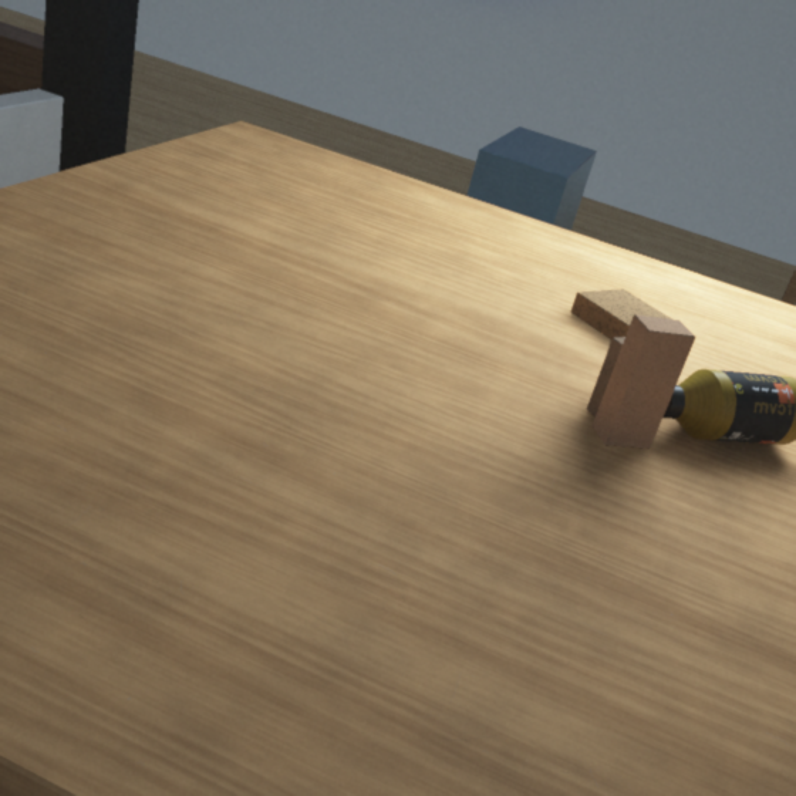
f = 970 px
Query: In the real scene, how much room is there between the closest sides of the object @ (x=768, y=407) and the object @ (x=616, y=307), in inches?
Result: 5 inches
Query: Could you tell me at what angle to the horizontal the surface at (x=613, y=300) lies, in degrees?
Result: 0°
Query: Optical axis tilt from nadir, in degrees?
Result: 62°
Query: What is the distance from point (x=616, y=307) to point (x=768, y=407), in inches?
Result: 10 inches
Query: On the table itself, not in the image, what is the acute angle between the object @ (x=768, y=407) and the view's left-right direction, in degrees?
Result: 14°
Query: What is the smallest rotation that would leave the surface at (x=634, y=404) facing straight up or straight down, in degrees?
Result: 90°
